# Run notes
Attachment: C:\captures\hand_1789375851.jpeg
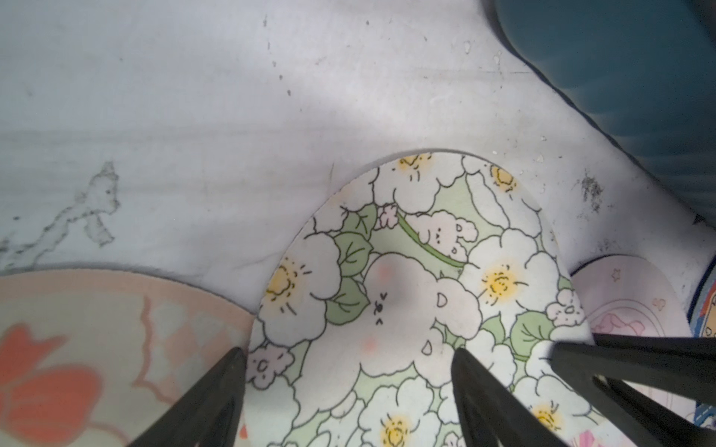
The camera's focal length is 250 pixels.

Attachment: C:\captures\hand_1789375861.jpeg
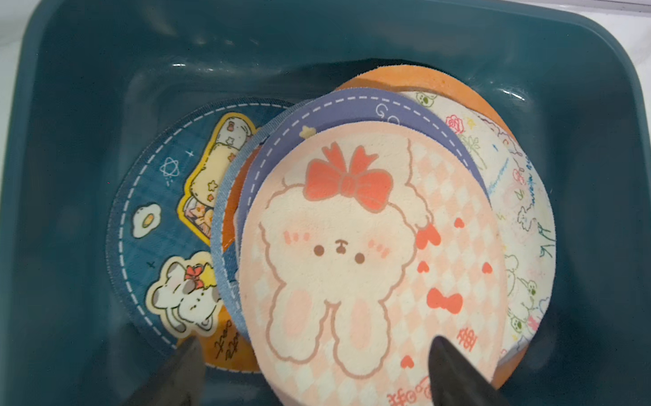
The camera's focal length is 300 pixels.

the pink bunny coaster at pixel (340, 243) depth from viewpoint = 184 millimeters
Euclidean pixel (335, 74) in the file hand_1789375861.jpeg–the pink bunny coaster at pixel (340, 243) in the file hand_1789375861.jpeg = 120 millimeters
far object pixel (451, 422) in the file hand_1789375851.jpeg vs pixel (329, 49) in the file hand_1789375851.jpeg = pixel (451, 422) in the file hand_1789375851.jpeg
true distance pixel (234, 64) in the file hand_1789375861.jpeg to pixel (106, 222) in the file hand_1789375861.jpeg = 126 millimeters
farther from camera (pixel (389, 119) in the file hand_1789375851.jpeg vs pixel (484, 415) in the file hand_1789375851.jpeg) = pixel (389, 119) in the file hand_1789375851.jpeg
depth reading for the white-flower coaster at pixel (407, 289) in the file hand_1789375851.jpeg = 113 millimeters
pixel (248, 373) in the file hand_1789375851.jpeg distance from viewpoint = 94 millimeters
